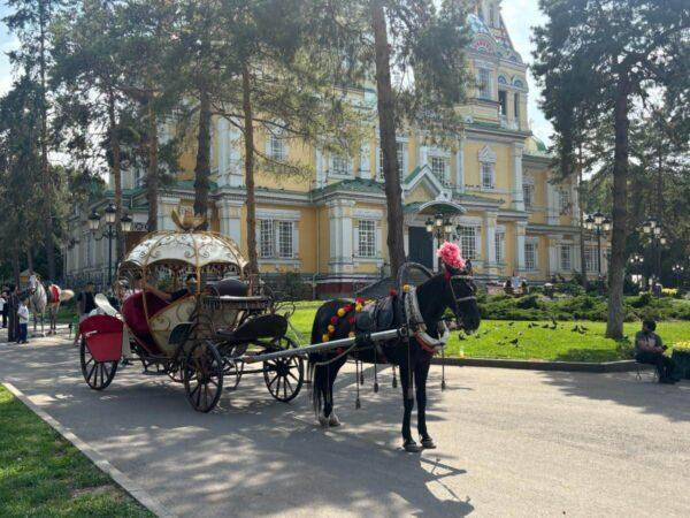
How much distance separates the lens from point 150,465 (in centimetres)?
711

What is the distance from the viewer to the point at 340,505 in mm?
5781

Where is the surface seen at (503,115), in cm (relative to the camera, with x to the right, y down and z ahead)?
(1291, -1169, 5625)

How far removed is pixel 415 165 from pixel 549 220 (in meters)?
16.6

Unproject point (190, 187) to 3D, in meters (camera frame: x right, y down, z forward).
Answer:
(-9.30, -4.32, 41.41)

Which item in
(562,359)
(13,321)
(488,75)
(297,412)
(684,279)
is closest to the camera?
(297,412)

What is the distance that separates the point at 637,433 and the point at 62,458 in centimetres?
676

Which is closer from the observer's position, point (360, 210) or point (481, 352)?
point (481, 352)

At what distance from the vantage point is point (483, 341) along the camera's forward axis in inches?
756

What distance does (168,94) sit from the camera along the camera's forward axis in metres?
19.0

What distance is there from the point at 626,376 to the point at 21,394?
11.6m

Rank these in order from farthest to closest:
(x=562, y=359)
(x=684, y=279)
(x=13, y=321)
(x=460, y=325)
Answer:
1. (x=684, y=279)
2. (x=13, y=321)
3. (x=562, y=359)
4. (x=460, y=325)

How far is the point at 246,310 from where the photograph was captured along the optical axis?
10812mm

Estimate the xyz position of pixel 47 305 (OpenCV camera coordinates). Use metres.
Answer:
(-13.11, 2.05, 30.39)

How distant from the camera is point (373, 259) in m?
44.0

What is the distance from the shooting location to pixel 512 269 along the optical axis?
5309cm

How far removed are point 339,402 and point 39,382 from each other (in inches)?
251

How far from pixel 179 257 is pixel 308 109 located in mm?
11173

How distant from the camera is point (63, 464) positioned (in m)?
6.88

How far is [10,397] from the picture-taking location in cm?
1124

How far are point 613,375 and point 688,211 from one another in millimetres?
33308

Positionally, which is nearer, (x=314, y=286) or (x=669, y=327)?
(x=669, y=327)

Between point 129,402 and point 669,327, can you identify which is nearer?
point 129,402
